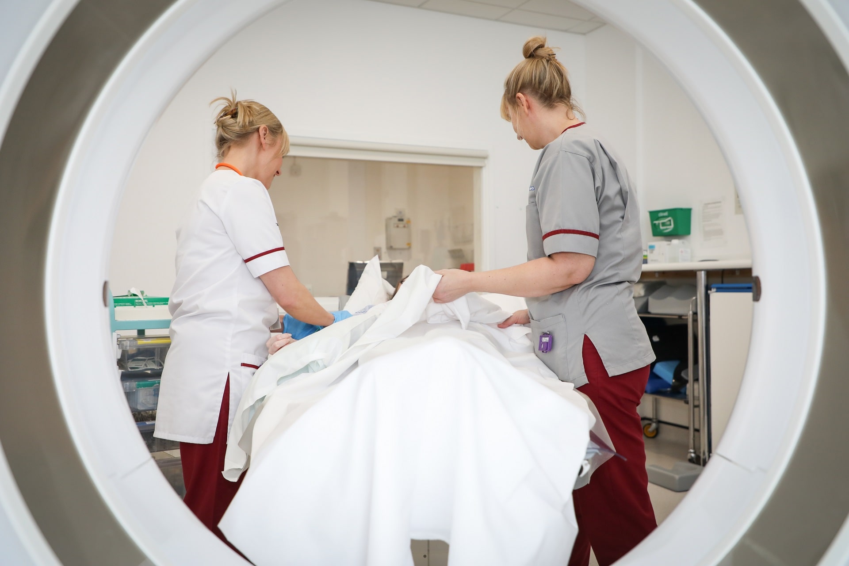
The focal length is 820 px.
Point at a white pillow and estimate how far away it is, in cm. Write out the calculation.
Location: (370, 288)
Endpoints: (351, 313), (380, 260)
Size in the image = sqrt((380 - 351)^2 + (313 - 260)^2) = 60 px
True size: about 18.0 cm
Distance from the camera = focal length * true size / size in the image = 820 * 18.0 / 60 = 246.0 cm
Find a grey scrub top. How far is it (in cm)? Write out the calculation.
Location: (598, 231)
Endpoints: (575, 126), (585, 384)
Size in the image = sqrt((585 - 575)^2 + (384 - 126)^2) = 258 px
True size: about 62.7 cm
Distance from the camera = focal length * true size / size in the image = 820 * 62.7 / 258 = 199.3 cm
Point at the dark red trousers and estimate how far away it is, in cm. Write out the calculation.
Location: (209, 472)
Endpoints: (207, 527), (227, 376)
Size in the image = sqrt((227 - 207)^2 + (527 - 376)^2) = 152 px
True size: about 39.6 cm
Distance from the camera = focal length * true size / size in the image = 820 * 39.6 / 152 = 213.6 cm
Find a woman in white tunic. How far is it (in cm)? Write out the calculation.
Location: (226, 300)
Endpoints: (195, 514), (256, 104)
Size in the image = sqrt((256 - 195)^2 + (514 - 104)^2) = 415 px
True size: about 107.8 cm
Distance from the camera = focal length * true size / size in the image = 820 * 107.8 / 415 = 213.0 cm
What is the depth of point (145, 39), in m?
1.38
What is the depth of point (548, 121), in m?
2.12
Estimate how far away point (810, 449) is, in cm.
145.8
